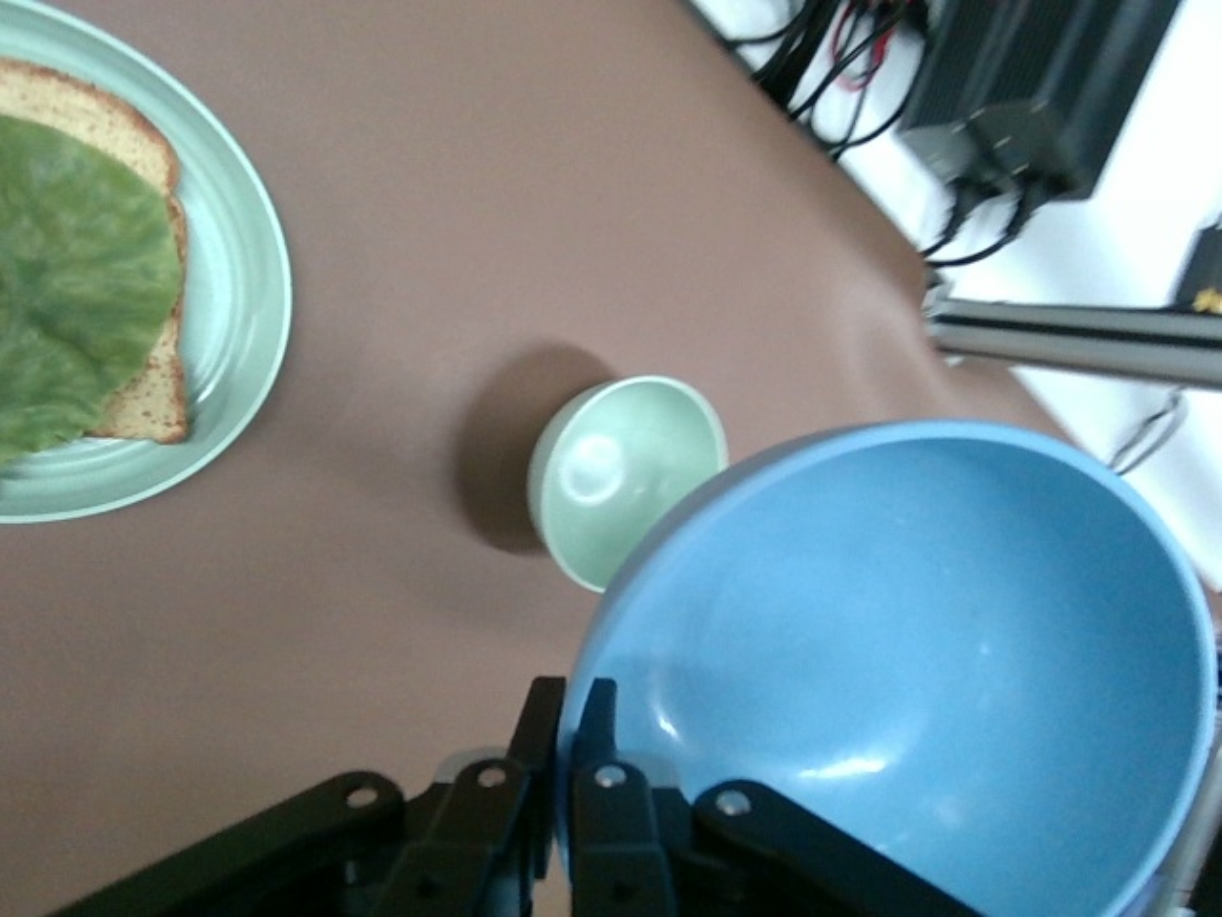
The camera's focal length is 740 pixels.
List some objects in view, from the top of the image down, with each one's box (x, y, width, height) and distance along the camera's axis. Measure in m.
light green plate: [0, 0, 292, 523], 0.343 m
black power supply box: [899, 0, 279, 199], 0.529 m
bread slice: [0, 57, 189, 386], 0.320 m
green lettuce leaf: [0, 117, 181, 347], 0.291 m
light green cup: [527, 376, 200, 216], 0.483 m

